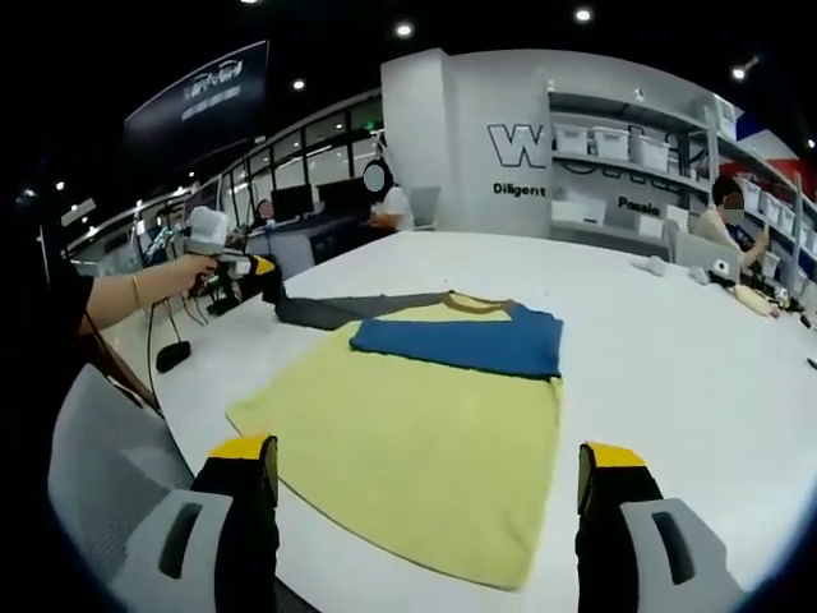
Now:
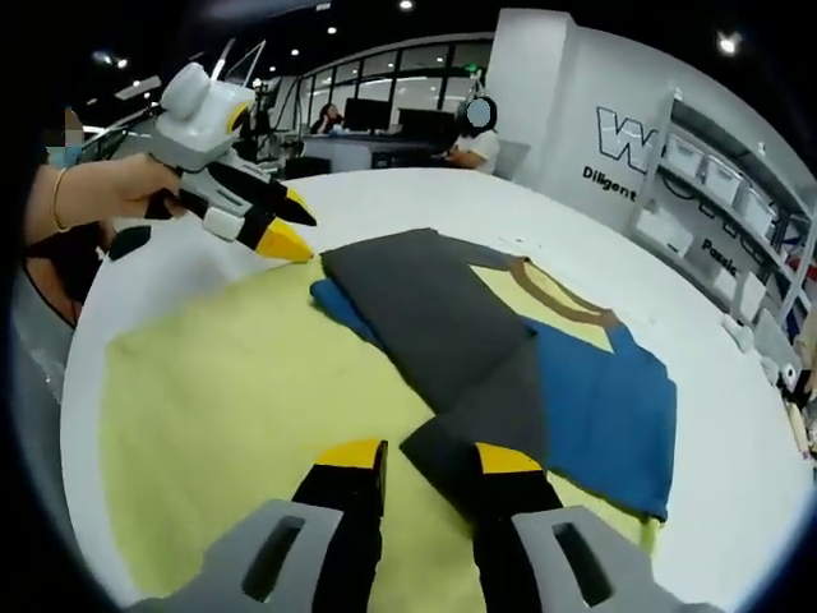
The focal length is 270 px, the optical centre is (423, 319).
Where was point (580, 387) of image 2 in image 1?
[491, 339]
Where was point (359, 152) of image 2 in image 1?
[298, 241]
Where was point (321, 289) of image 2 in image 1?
[355, 341]
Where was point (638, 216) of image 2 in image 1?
[551, 208]
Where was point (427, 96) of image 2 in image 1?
[337, 163]
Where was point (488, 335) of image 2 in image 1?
[439, 334]
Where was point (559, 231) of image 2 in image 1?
[474, 260]
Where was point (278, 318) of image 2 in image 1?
[339, 360]
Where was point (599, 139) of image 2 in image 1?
[498, 155]
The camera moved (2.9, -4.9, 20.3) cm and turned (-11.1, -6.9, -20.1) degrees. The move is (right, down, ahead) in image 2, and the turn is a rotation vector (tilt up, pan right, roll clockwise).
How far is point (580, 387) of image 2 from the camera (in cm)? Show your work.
Same point in image 1: (491, 339)
Lens distortion: too large to triangulate
Depth ~ 16.0 cm
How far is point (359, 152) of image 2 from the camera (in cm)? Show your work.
Same point in image 1: (298, 241)
Lens distortion: too large to triangulate
Depth ~ 178.1 cm
